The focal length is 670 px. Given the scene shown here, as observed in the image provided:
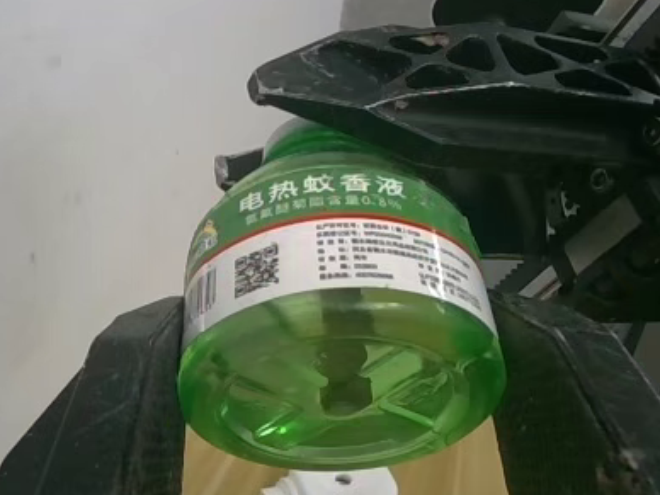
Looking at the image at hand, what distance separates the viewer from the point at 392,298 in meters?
0.07

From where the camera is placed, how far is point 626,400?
0.224ft

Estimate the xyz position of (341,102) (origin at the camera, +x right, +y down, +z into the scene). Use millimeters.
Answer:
(1, -19, 90)

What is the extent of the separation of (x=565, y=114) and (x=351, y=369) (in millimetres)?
52

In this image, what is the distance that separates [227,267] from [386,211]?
0.02 metres

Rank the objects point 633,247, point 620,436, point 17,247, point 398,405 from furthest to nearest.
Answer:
point 17,247, point 633,247, point 398,405, point 620,436

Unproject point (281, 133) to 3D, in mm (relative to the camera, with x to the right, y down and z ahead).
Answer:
(-7, -17, 99)

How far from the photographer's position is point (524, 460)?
82 mm

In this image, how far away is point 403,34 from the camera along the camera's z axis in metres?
0.10

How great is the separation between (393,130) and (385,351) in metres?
0.03

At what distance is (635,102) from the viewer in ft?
0.35

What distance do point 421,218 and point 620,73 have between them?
0.189 ft

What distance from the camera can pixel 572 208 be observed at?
130 mm

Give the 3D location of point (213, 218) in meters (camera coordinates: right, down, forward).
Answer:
(-0.016, -0.004, 0.091)

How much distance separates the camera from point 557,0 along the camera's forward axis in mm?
151

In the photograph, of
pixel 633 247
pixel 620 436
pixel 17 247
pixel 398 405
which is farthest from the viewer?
pixel 17 247

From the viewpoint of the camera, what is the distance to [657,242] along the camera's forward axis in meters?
0.12

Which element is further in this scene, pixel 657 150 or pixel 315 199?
pixel 657 150

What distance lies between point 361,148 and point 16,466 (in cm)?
5.8

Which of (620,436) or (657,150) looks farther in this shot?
(657,150)

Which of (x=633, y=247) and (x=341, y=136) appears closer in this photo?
(x=341, y=136)

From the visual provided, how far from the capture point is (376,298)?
7.4 cm

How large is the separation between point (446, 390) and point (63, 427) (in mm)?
46
